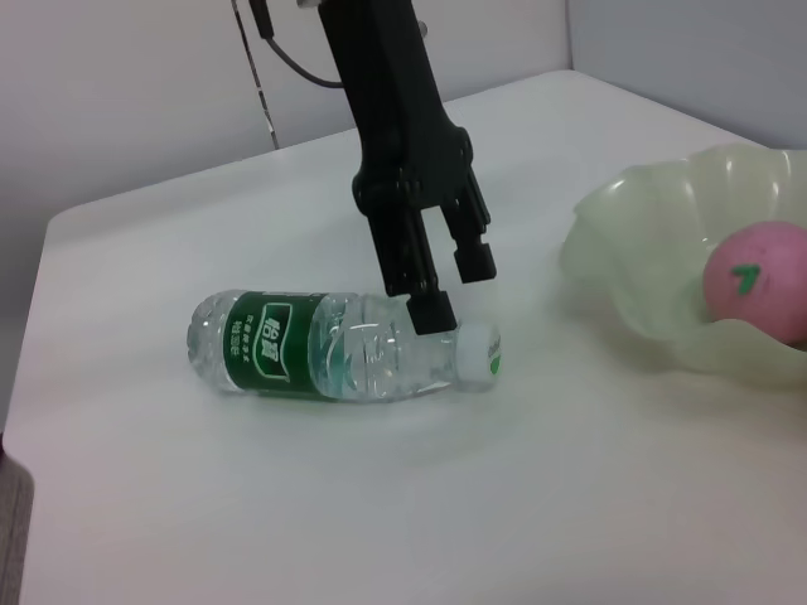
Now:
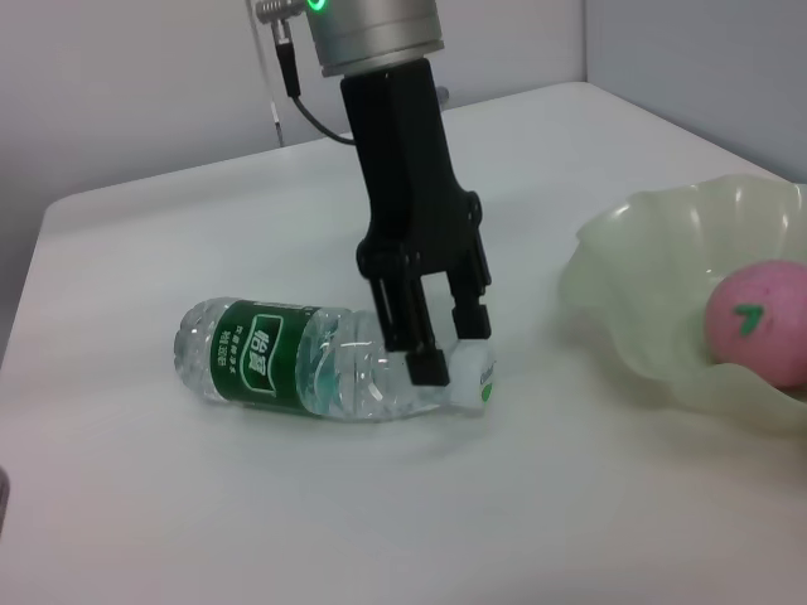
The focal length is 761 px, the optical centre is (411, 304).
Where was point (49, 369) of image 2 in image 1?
[64, 373]
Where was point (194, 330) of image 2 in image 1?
[206, 323]
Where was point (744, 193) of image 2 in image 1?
[734, 162]
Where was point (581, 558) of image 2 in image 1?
[597, 516]
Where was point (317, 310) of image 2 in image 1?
[324, 296]
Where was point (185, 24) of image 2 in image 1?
[176, 33]
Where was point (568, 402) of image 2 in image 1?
[574, 372]
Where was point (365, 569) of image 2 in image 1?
[387, 539]
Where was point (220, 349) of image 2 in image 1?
[232, 339]
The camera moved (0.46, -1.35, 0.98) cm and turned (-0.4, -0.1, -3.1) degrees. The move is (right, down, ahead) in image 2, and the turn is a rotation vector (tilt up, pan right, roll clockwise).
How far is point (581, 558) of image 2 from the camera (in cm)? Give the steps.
In image 1: (597, 516)
Lens distortion: small
Corrected for the turn = (597, 516) rotated by (0.4, 0.1, 3.1) degrees = (586, 520)
Parallax in y = 520 − 558 = -38 px
Pixels from centre = 520 − 304 = 216 px
Depth = (focal length × move down − pixels from centre × move ahead) ÷ parallax = (761 × (-1.35) − 216 × 0.98) ÷ (-38) = (-1027.35 − 211.68) ÷ (-38) = -1239.03 ÷ (-38) = 32.6 cm
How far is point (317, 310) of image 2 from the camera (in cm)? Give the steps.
In image 1: (324, 296)
Lens distortion: small
Corrected for the turn = (324, 296) rotated by (0.4, 0.1, 3.1) degrees = (326, 286)
Parallax in y = 286 − 310 = -24 px
Pixels from centre = 286 − 304 = -18 px
Depth = (focal length × move down − pixels from centre × move ahead) ÷ parallax = (761 × (-1.35) − (-18) × 0.98) ÷ (-24) = (-1027.35 − (-17.64)) ÷ (-24) = -1009.71 ÷ (-24) = 42.1 cm
